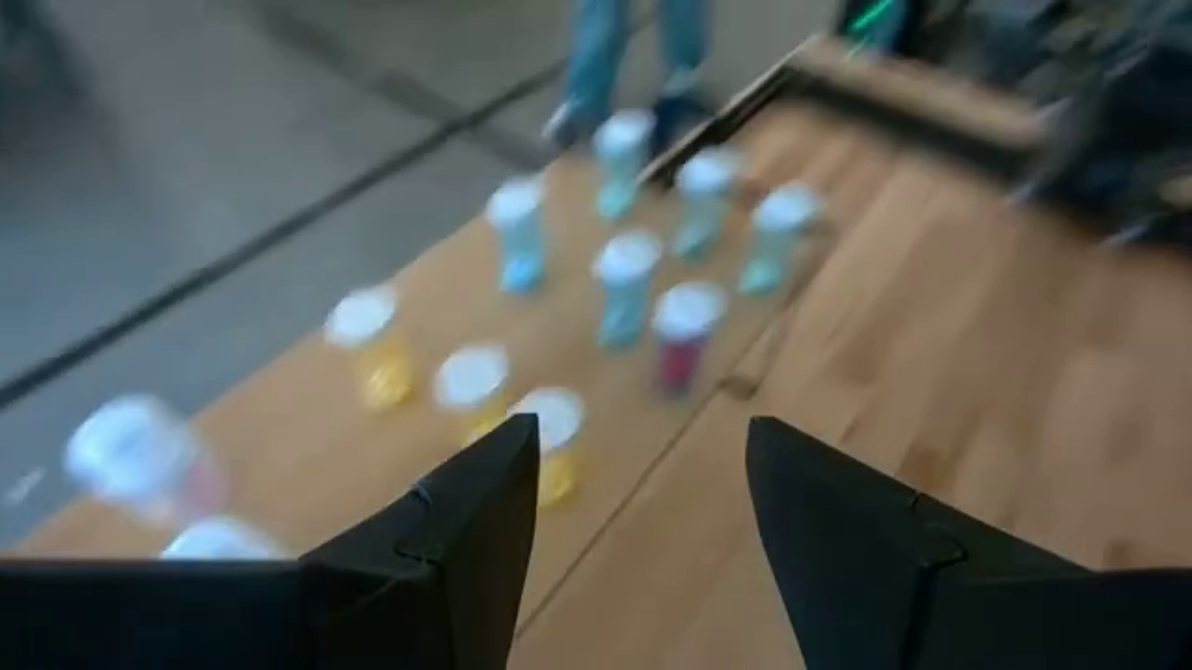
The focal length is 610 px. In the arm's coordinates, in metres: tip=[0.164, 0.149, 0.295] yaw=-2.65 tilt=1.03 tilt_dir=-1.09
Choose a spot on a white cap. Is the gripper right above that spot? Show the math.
White cap: pixel (474, 371)
Spot straight below the gripper: below the picture
Offset right in the picture ≈ -0.062 m
Offset up in the picture ≈ 0.094 m
Picture right, in the arm's axes = (cos(yaw), sin(yaw)) = (cos(-2.65), sin(-2.65)) = (-0.882, -0.472)
Picture up, in the arm's axes = (-sin(yaw), cos(yaw)) = (0.472, -0.882)
Move = offset right * picture right + offset up * picture up = -0.062 * (-0.882, -0.472) + 0.094 * (0.472, -0.882) = (0.099, -0.054) m
Goal = tip + move = (0.164, 0.149) + (0.099, -0.054) = (0.263, 0.095) m
Length of the move = sqrt(0.099^2 + (-0.054)^2) = 0.113 m
Lined up (within 0.02 m)? 0.113 >= 0.02, so no
